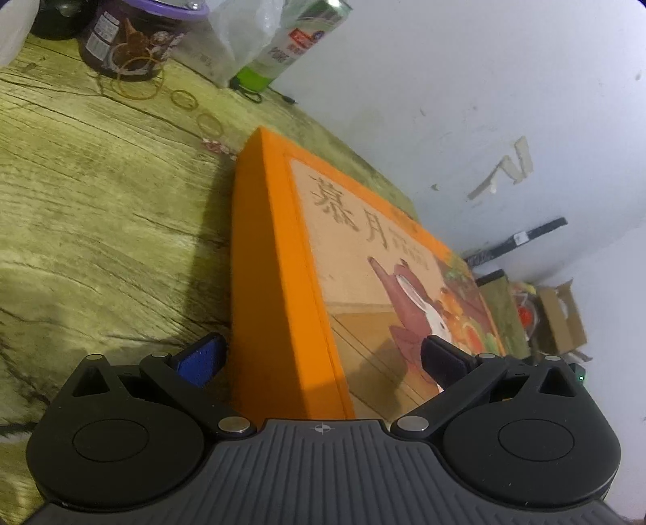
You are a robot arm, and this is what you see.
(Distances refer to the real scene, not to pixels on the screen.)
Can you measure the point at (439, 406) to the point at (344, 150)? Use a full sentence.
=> Measured point to point, the point at (439, 406) and the point at (344, 150) are 19.1in apart.
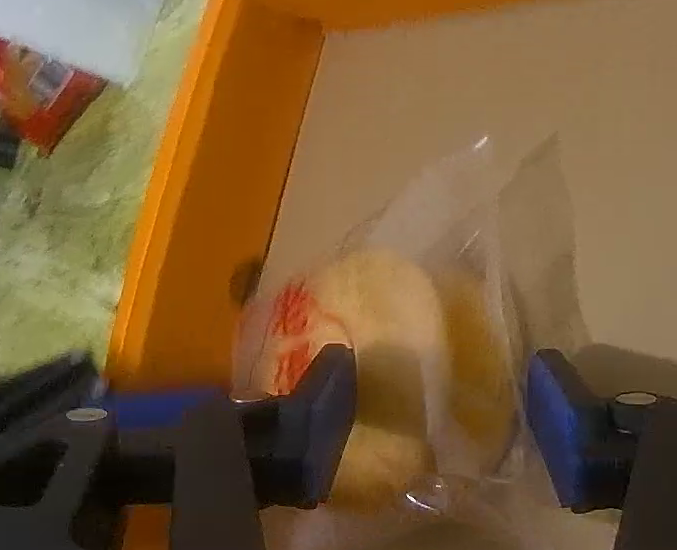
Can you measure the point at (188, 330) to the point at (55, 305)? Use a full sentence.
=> Measured point to point, the point at (188, 330) and the point at (55, 305) are 13.6in apart.
